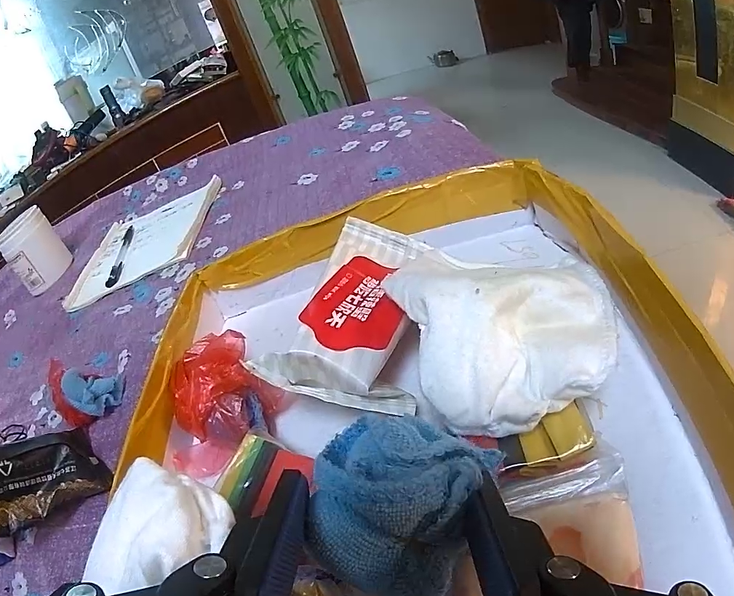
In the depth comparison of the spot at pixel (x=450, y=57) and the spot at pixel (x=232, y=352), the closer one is the spot at pixel (x=232, y=352).
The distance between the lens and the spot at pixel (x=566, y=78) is two hundred seventy-two centimetres.
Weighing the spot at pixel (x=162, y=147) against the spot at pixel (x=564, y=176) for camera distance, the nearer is the spot at pixel (x=162, y=147).
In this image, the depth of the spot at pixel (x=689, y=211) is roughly one hundred forty-two centimetres.
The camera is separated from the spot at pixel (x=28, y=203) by one hundred five centimetres.
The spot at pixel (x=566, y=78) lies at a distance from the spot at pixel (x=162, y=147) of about two hundred eighty centimetres.
